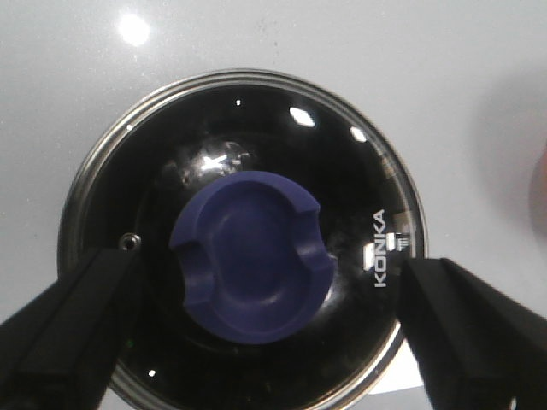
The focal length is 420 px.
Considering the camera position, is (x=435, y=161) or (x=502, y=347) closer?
(x=502, y=347)

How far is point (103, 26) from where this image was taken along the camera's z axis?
0.946 feet

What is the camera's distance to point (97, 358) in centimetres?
7.9

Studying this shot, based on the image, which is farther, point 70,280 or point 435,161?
point 435,161

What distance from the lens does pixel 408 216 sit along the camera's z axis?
0.199 m

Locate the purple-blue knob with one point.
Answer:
(252, 257)

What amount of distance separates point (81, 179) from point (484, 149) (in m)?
0.266

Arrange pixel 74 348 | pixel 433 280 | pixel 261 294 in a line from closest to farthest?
pixel 74 348 → pixel 433 280 → pixel 261 294

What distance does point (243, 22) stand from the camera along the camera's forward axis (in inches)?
11.75

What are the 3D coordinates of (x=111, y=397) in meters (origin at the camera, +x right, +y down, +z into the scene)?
(-0.103, 0.135, 0.269)

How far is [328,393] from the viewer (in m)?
0.194

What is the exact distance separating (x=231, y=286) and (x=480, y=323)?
0.087m

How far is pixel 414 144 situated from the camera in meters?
0.301

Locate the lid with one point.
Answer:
(359, 171)

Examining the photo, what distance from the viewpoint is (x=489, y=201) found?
302mm

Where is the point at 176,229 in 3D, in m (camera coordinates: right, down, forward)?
(-0.035, 0.016, 0.151)

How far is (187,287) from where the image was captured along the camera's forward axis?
0.478 ft

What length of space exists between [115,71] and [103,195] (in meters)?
0.125

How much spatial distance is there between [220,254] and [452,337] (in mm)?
88
